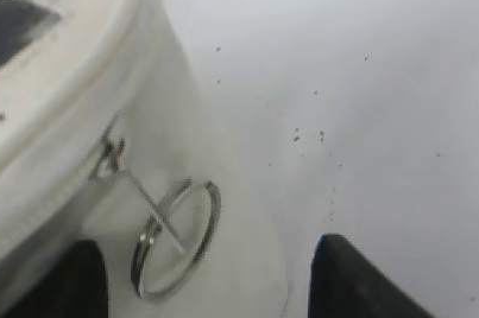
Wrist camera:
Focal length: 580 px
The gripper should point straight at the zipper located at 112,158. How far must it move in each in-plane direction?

Left 1.7 centimetres, up 3.2 centimetres

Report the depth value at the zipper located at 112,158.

10.2 centimetres

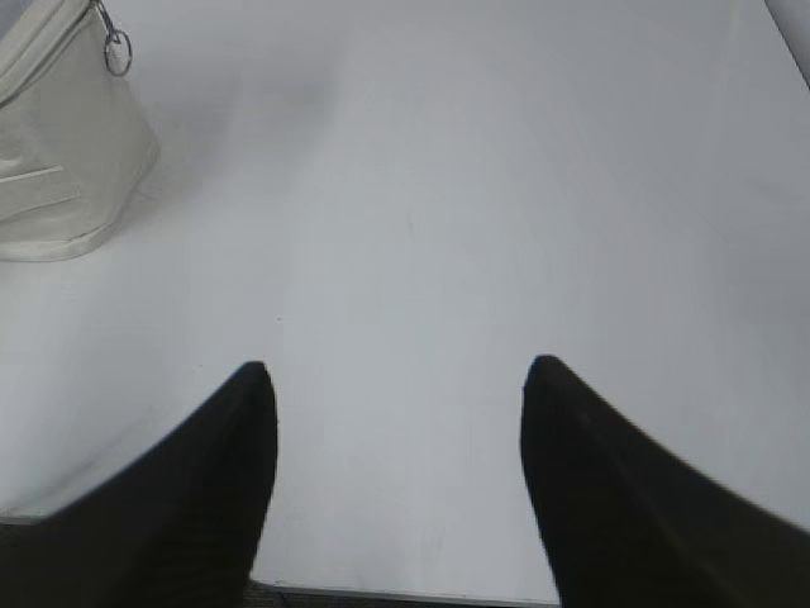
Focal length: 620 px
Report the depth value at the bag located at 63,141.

35.5 centimetres

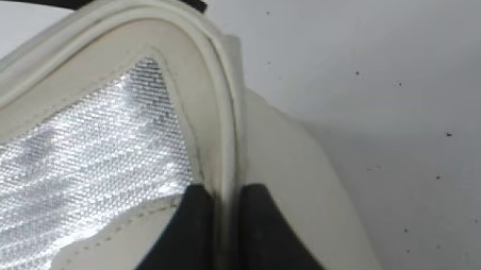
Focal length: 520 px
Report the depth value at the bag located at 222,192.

11.4 centimetres

